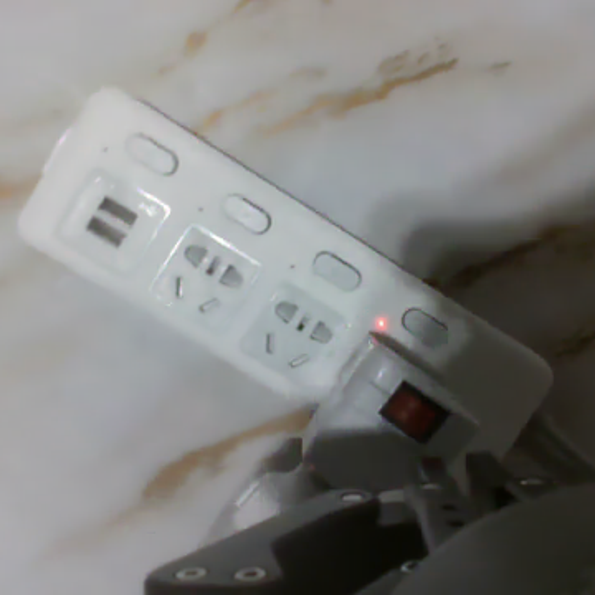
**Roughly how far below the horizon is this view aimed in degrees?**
Around 85°

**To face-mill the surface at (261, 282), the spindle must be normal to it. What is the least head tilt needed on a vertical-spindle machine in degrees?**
Around 2°

